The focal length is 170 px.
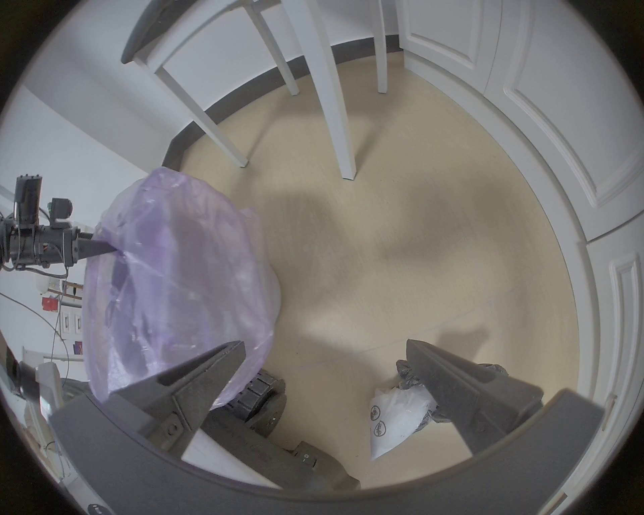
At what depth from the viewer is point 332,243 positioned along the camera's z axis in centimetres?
32.9

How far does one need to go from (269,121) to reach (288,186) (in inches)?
13.42

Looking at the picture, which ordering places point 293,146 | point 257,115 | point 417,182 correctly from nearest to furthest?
point 417,182 → point 293,146 → point 257,115

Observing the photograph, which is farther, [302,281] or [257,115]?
[257,115]

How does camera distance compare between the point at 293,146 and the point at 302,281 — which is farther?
the point at 293,146

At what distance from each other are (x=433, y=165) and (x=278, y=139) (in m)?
0.434

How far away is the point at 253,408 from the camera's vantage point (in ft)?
0.604

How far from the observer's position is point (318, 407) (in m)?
0.259

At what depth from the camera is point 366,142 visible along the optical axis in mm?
366

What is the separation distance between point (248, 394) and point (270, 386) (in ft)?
0.119

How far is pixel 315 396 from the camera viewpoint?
26.6 cm

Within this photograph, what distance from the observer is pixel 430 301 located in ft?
0.845

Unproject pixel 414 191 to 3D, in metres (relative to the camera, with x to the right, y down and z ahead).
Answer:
(0.185, -0.132, 0.308)

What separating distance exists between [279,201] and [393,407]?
44.6cm

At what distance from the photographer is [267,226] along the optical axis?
390 mm

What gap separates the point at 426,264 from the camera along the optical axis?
0.273 metres

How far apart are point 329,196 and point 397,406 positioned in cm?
38.6

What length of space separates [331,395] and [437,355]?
0.282m

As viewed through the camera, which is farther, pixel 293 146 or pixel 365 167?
pixel 293 146

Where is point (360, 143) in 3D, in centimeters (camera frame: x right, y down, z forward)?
(9.5, -27.7, 37.0)

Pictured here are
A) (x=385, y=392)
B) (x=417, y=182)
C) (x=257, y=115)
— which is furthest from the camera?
(x=257, y=115)

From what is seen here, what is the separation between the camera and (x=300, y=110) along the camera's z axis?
1.534 ft

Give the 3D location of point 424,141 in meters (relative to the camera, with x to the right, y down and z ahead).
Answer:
(0.244, -0.275, 0.326)
